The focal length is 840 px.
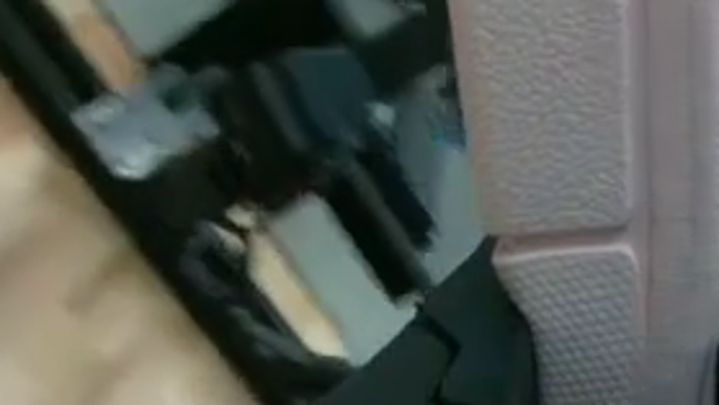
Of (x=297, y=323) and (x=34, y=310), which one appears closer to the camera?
(x=34, y=310)

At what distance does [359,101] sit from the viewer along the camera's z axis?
560 millimetres

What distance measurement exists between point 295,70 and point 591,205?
48.3 centimetres

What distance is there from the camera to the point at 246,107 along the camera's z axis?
0.556m

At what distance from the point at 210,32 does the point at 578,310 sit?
2.901 ft

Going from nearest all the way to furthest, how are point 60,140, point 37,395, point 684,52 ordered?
point 684,52 → point 37,395 → point 60,140

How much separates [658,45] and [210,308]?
1.871 feet

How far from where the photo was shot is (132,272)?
59.3 centimetres

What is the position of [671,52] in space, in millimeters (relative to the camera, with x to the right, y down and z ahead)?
(28, -13, 70)

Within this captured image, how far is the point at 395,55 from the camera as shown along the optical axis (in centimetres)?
55.7

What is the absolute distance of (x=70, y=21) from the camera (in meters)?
0.638

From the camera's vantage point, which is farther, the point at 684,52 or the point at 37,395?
the point at 37,395

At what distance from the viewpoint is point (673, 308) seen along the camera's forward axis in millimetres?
76

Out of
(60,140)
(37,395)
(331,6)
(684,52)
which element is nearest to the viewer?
(684,52)

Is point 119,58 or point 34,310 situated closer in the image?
point 34,310

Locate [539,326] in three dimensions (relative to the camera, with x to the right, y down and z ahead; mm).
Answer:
(17, 12, 79)

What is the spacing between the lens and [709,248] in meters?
0.074

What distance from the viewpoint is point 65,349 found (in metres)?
0.503

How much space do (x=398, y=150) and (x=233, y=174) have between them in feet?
1.353

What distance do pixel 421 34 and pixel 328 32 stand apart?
14.61 inches

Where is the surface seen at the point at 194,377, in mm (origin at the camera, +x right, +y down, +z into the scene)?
(-104, 113, 596)

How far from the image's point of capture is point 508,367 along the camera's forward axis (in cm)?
6.7
